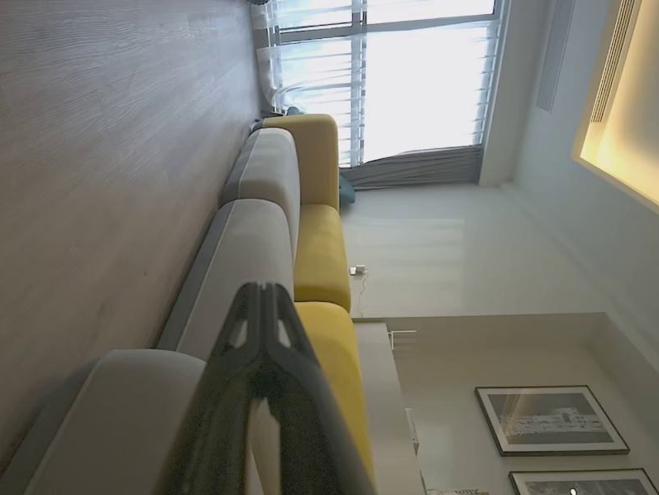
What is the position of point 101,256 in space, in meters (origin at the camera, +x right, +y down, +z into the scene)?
(-0.516, 0.020, 0.858)

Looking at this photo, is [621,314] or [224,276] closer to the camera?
[224,276]

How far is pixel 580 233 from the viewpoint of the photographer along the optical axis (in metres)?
3.539

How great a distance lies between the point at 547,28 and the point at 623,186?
1651mm

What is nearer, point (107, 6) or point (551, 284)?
point (107, 6)

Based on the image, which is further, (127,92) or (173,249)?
(173,249)

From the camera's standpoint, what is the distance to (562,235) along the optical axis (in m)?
3.668

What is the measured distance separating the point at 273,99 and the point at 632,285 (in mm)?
3092

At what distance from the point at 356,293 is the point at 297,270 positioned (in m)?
0.542

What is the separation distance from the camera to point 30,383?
2.002 ft

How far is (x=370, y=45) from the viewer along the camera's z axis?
3.689 m

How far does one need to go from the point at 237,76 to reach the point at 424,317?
6.324 feet

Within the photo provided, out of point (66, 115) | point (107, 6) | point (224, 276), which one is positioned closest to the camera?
point (66, 115)

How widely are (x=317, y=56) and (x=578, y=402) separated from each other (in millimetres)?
3262

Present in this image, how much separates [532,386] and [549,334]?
16.61 inches

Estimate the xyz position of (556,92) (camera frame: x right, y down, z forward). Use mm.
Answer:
(1989, -1371, 3815)

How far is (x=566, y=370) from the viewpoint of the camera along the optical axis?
8.894 ft

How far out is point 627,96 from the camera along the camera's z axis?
3234 millimetres

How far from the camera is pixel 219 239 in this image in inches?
58.85

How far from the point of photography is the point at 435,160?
4.269 metres

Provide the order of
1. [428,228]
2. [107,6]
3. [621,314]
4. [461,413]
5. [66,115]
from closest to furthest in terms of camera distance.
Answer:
[66,115], [107,6], [461,413], [621,314], [428,228]

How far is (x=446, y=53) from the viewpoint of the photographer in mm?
3820

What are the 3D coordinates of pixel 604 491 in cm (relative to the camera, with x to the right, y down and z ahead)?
(135.7, 121.0, 213.7)
